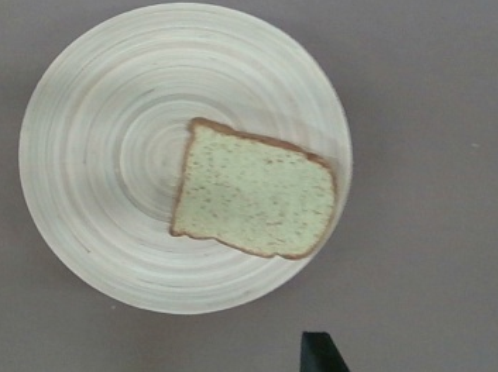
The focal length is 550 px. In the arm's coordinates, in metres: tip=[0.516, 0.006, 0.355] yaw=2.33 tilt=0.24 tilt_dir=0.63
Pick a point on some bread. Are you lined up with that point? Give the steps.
Bread: pixel (257, 193)
Where the gripper would land: (175, 83)
Offset right in the image ≈ 0.073 m
Offset up in the image ≈ -0.096 m
Image right, in the arm's axes = (cos(yaw), sin(yaw)) = (cos(2.33), sin(2.33)) = (-0.688, 0.725)
Image up, in the arm's axes = (-sin(yaw), cos(yaw)) = (-0.725, -0.688)
Move = offset right × image right + offset up × image up = 0.073 × (-0.688, 0.725) + (-0.096) × (-0.725, -0.688) = (0.019, 0.119) m
Goal = tip + move = (0.516, 0.006) + (0.019, 0.119) = (0.535, 0.125) m
Distance to move = √(0.019² + 0.119²) = 0.121 m
Lined up (within 0.02 m)? 0.121 ≥ 0.02, so no
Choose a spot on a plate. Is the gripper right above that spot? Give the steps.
Plate: pixel (95, 172)
Where the gripper would land: (175, 83)
Offset right in the image ≈ -0.078 m
Offset up in the image ≈ -0.085 m
Image right, in the arm's axes = (cos(yaw), sin(yaw)) = (cos(2.33), sin(2.33)) = (-0.688, 0.725)
Image up, in the arm's axes = (-sin(yaw), cos(yaw)) = (-0.725, -0.688)
Move = offset right × image right + offset up × image up = -0.078 × (-0.688, 0.725) + (-0.085) × (-0.725, -0.688) = (0.115, 0.002) m
Goal = tip + move = (0.516, 0.006) + (0.115, 0.002) = (0.631, 0.008) m
Distance to move = √(0.115² + 0.002²) = 0.115 m
Lined up (within 0.02 m)? 0.115 ≥ 0.02, so no
